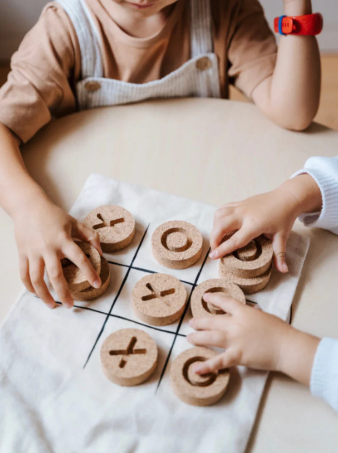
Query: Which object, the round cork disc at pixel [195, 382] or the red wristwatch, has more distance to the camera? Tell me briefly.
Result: Farther: the red wristwatch
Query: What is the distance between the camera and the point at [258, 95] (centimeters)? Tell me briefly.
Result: Roughly 73.8cm from the viewpoint.
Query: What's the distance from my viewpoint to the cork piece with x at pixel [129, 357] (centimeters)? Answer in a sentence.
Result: It's 54.4cm away.
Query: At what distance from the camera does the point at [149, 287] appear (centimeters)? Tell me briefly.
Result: Somewhere near 58.9cm.
